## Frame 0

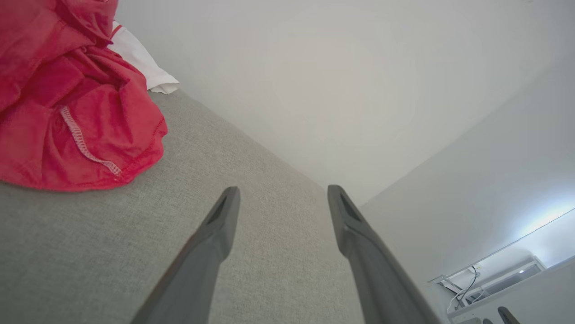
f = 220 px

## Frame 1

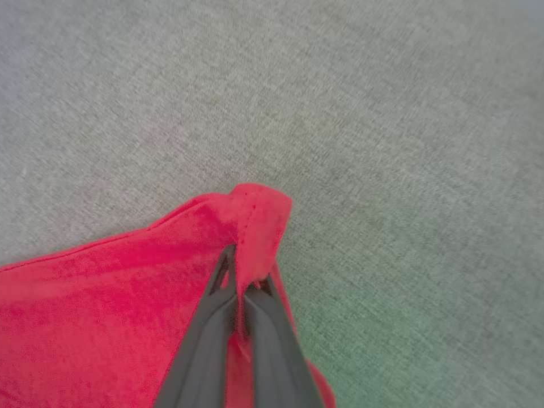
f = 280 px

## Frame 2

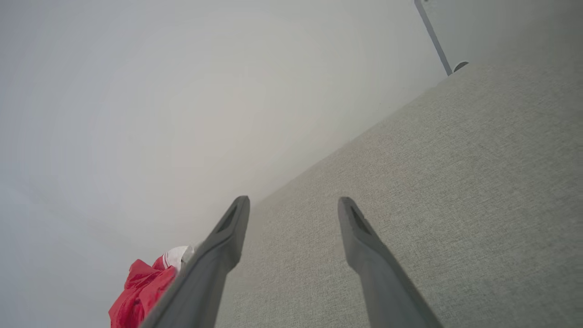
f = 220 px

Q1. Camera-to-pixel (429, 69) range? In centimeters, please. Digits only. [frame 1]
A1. 13.6

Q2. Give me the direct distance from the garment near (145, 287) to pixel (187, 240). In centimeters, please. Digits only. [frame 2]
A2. 41.3

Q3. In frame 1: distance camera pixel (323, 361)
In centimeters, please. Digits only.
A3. 11.2

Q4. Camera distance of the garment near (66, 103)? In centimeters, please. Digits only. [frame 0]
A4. 18.7

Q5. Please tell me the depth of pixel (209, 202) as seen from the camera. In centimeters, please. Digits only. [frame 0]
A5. 24.7

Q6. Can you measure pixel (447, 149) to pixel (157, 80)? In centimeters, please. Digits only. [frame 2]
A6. 64.2

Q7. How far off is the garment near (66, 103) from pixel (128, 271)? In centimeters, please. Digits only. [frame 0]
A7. 15.7

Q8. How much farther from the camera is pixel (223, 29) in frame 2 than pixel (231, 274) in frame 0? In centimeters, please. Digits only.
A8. 30.4

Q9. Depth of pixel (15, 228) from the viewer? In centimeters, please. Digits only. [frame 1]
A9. 11.9

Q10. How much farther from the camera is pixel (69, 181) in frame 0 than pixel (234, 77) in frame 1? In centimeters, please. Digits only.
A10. 3.4

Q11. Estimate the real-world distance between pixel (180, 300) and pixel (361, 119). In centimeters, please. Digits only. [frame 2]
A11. 59.6

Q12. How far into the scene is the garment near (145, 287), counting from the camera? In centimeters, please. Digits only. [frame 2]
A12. 45.6

